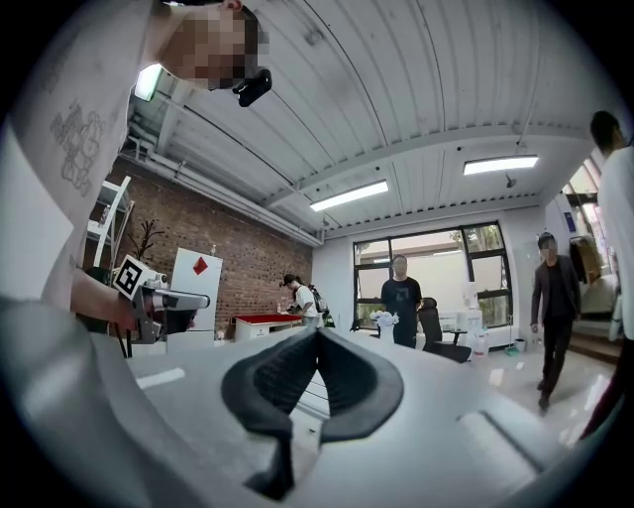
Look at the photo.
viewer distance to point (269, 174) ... 2.14 m
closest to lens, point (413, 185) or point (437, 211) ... point (413, 185)
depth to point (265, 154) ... 1.76 m
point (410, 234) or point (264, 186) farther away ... point (410, 234)
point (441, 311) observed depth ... 2.49 m
